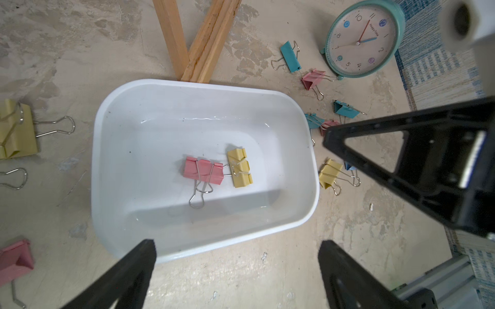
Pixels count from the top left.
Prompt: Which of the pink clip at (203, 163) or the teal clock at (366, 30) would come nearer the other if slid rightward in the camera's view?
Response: the pink clip

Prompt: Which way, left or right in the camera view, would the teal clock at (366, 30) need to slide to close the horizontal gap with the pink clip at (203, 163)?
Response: left

